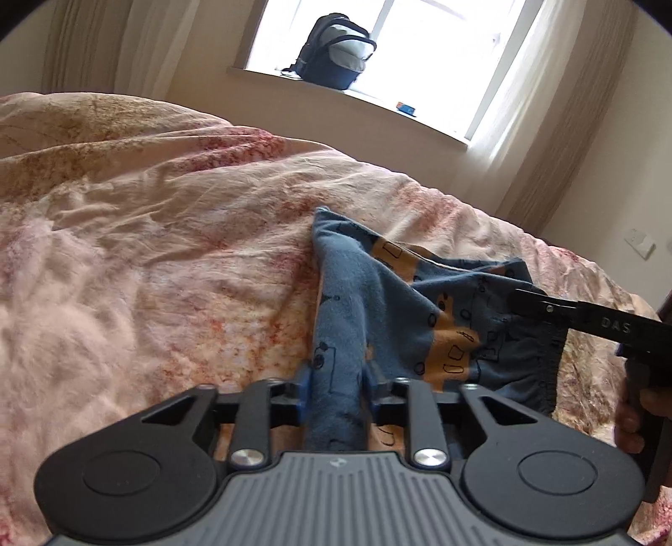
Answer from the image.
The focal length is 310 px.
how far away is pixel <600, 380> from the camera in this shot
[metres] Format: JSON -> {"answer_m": 0.28}
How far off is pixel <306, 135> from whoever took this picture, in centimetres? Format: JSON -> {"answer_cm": 141}
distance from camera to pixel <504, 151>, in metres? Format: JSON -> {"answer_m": 1.30}
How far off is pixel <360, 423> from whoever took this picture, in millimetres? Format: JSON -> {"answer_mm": 127}
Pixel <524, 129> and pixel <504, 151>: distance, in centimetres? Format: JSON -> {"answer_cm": 17}
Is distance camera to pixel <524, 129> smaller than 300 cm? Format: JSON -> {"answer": true}
